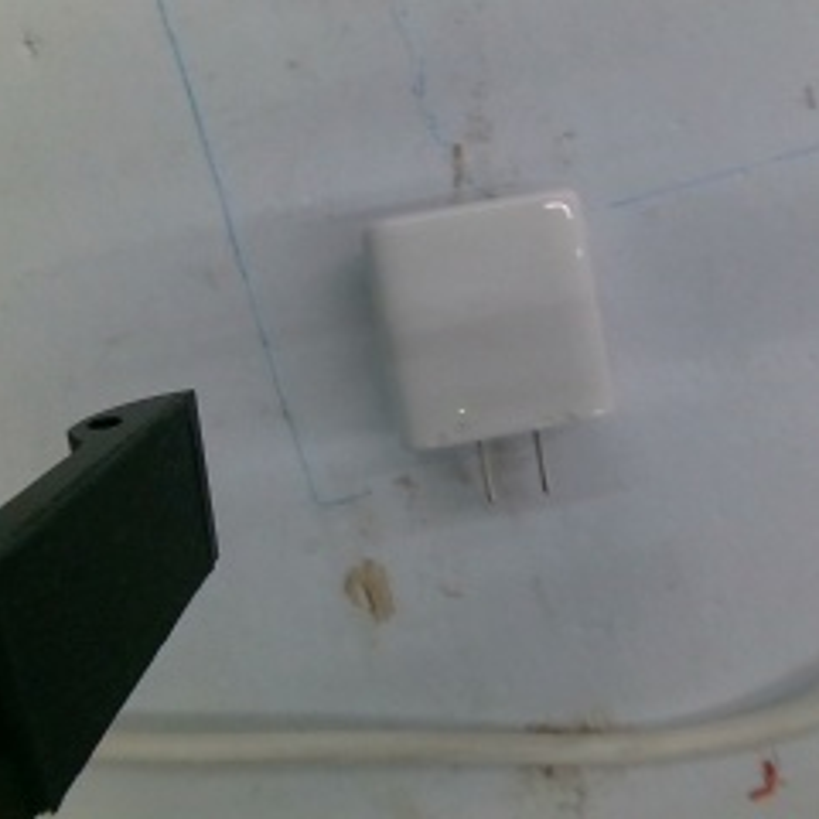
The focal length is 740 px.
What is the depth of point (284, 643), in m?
0.18
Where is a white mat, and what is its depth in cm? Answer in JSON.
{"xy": [793, 155], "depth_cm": 17.9}
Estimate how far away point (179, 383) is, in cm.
17.9
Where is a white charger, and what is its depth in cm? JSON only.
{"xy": [489, 319], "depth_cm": 15.3}
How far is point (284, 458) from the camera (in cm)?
18.1
